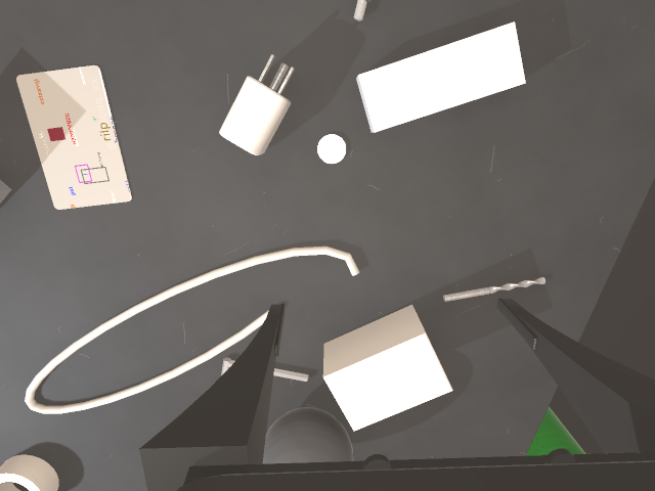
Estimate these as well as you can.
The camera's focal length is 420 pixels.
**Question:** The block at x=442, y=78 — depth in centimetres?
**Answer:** 24.3 centimetres

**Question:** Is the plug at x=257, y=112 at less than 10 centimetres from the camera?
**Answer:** No

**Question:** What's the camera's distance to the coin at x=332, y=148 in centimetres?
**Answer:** 27.1 centimetres

